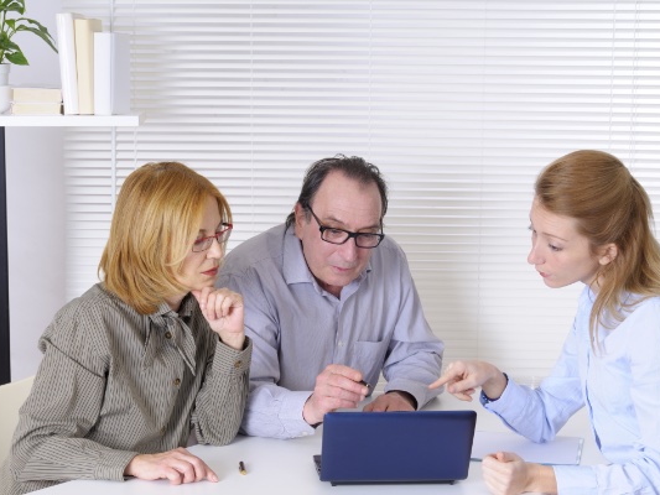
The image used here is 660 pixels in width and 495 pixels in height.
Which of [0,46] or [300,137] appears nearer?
[0,46]

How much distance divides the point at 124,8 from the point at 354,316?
1573mm

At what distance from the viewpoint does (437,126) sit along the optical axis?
3.85m

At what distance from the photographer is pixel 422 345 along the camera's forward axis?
2.92 metres

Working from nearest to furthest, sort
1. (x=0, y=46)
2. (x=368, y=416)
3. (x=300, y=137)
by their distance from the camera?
(x=368, y=416) → (x=0, y=46) → (x=300, y=137)

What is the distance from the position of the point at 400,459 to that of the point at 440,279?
193 cm

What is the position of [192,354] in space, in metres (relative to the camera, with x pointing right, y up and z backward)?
(-0.30, -0.24, -2.39)

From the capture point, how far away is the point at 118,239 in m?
2.28

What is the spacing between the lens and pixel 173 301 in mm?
2366

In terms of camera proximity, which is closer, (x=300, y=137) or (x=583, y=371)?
(x=583, y=371)

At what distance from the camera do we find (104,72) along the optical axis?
326 cm

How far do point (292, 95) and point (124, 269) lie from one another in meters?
1.69

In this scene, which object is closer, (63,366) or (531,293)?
(63,366)

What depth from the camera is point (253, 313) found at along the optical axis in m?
2.78

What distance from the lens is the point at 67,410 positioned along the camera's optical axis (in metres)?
2.19

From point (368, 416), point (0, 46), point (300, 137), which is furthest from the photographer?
point (300, 137)

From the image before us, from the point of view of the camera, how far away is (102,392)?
2.24m

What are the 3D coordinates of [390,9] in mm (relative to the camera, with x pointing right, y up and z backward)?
(213, 837, -3795)

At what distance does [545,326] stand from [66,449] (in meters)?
2.24

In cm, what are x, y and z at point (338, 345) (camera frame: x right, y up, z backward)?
(2, -26, -290)

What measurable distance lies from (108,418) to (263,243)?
0.79 m

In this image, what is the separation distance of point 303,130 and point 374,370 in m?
1.19

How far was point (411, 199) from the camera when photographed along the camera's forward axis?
3.90 m
